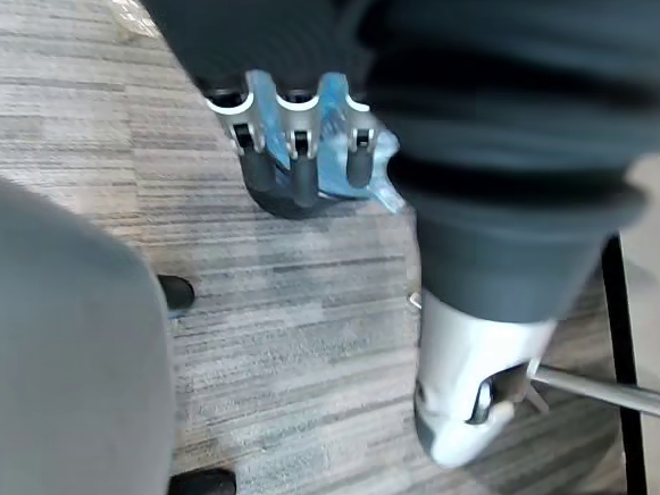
the spot at (184,447) range from camera	20 in.
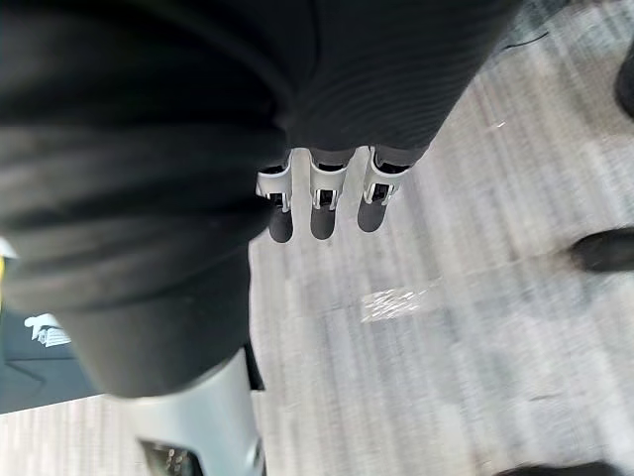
the spot at (406,382) range from camera	22 in.
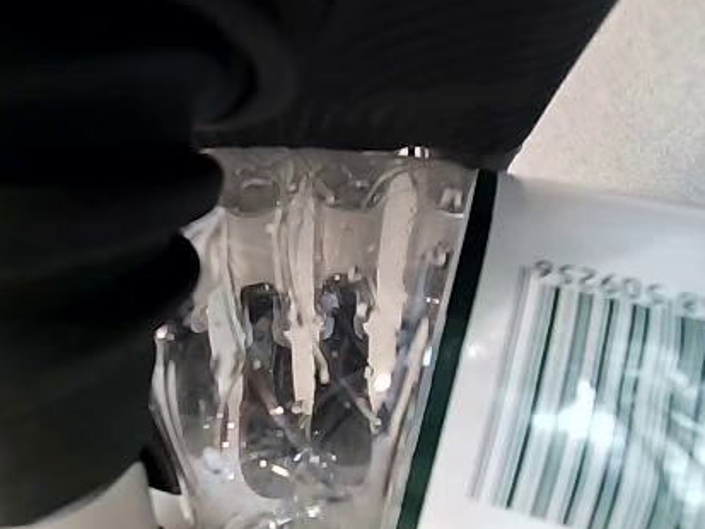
the spot at (671,343) range from camera	3 in.
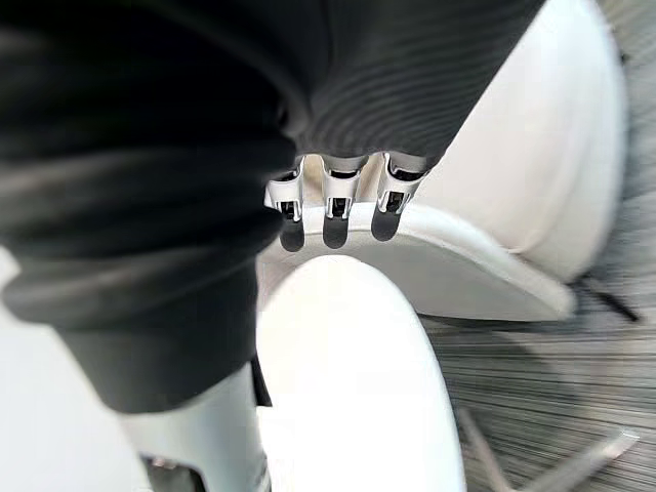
the spot at (275,44) range from camera	2 in.
